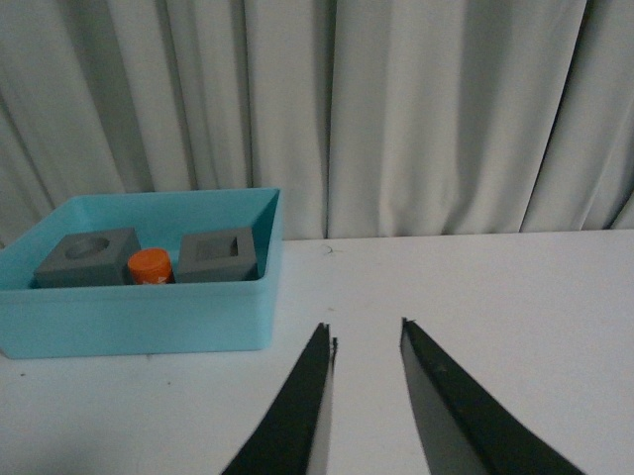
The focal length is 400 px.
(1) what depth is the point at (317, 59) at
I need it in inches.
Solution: Looks like 19.9 inches.
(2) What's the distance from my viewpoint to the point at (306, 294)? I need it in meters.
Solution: Close to 0.538 meters.
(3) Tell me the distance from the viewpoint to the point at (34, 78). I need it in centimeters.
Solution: It's 50.2 centimeters away.
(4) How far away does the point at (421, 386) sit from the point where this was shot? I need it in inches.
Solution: It's about 3.4 inches away.
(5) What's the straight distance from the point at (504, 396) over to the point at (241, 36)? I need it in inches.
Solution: The distance is about 20.1 inches.
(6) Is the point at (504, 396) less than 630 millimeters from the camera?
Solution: Yes.
